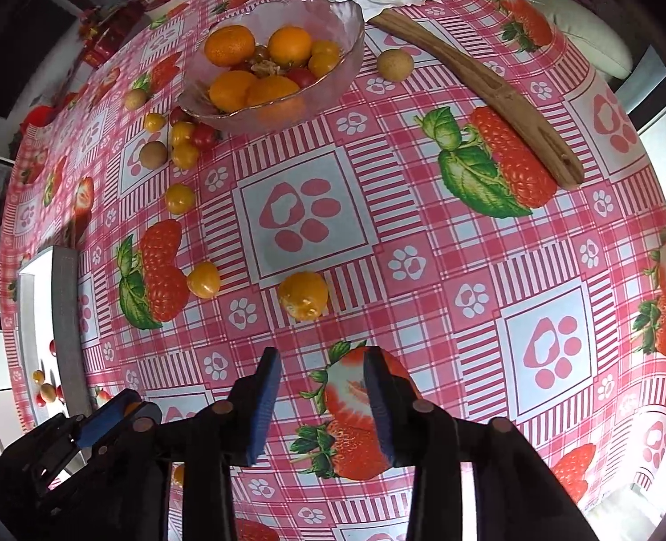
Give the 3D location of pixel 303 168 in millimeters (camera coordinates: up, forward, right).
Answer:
(63, 159, -17)

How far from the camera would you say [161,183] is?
18.3 centimetres

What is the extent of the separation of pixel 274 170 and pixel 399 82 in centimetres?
10.8

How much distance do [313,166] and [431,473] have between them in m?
0.159

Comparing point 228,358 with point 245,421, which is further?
point 228,358

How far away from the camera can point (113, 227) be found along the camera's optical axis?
191 mm

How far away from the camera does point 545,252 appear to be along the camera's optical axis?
126 mm

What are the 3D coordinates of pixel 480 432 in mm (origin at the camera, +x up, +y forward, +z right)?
(-45, 60, 43)

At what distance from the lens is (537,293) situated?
0.412 ft

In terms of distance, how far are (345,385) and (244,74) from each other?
8.02 inches

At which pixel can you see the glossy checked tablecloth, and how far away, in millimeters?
(416, 267), 140 millimeters

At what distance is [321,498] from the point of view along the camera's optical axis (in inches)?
5.26

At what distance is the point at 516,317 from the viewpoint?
0.417 feet

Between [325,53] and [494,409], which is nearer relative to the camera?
[494,409]

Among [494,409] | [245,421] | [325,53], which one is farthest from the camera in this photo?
[325,53]

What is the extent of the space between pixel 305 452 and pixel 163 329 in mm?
130

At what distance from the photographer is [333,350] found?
0.144 meters

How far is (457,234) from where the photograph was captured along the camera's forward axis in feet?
0.453
